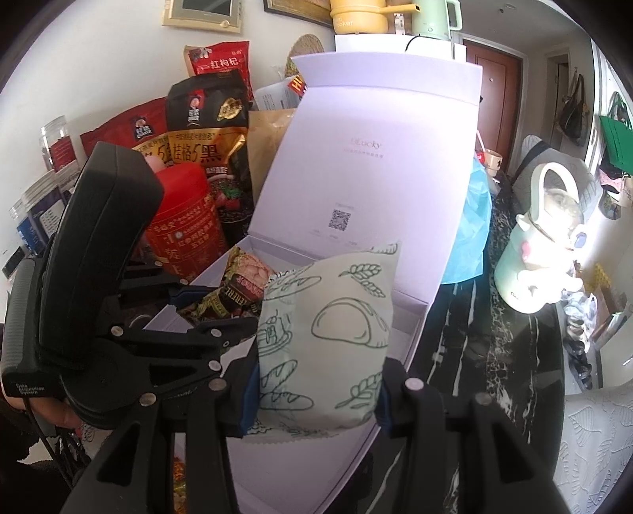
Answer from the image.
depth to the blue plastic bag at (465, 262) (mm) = 268
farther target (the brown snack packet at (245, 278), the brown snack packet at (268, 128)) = brown snack packet at (268, 128)
